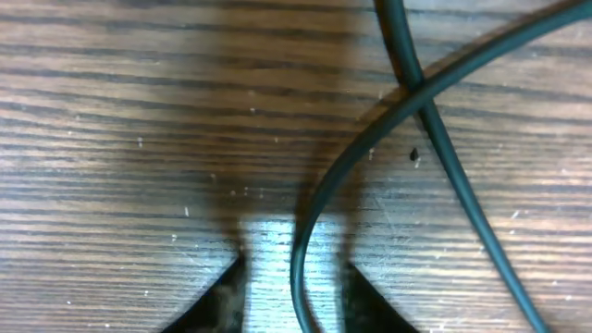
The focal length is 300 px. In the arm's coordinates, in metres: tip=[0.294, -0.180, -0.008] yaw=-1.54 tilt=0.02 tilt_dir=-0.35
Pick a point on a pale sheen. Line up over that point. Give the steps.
Pale sheen: at (268, 254)
Spot straight below the gripper: (294, 272)
Error right in the image ≈ -0.008 m
Error up in the image ≈ 0.007 m
Image right, in the arm's axes = (cos(yaw), sin(yaw)) = (cos(-1.54), sin(-1.54)) = (0.031, -1.000)
Image up, in the arm's axes = (-sin(yaw), cos(yaw)) = (1.000, 0.031)
Move = error right * image right + error up * image up = -0.008 * (0.031, -1.000) + 0.007 * (1.000, 0.031) = (0.007, 0.008) m
Target = tip + move = (0.294, -0.180) + (0.007, 0.008) = (0.301, -0.172) m
Length of the move = sqrt(0.007^2 + 0.008^2) = 0.011 m
Lined up to begin with (within 0.02 m)? 0.011 < 0.02, so yes
